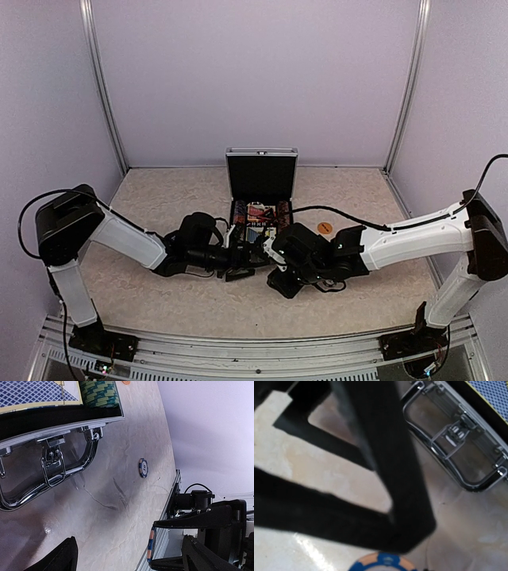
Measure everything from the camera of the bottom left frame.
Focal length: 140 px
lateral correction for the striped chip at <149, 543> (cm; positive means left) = -2.0
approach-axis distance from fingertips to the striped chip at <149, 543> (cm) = 1.8
